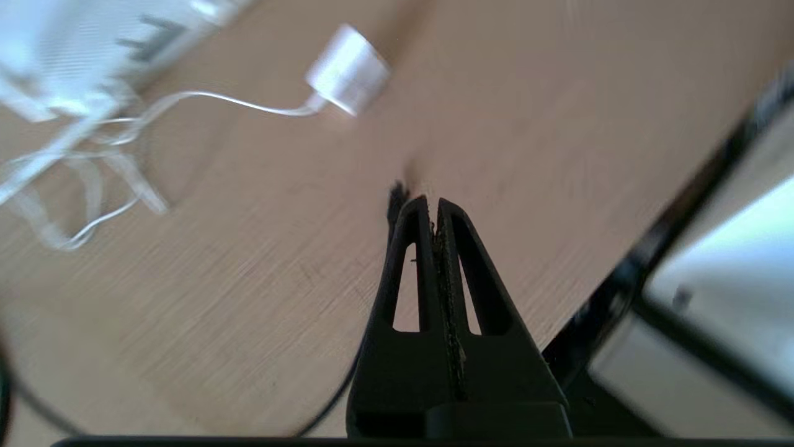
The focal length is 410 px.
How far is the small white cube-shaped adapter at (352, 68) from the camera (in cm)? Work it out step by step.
Real size ~ 5.6 cm
Edges: (329, 101), (370, 44)
Size in the image = sqrt((370 - 329)**2 + (101 - 44)**2) = 70 px
Distance = focal length * real size / size in the image = 410 * 5.6 / 70 = 32.8 cm
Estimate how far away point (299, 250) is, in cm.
34.7
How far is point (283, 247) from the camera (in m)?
0.350
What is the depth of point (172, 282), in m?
0.356
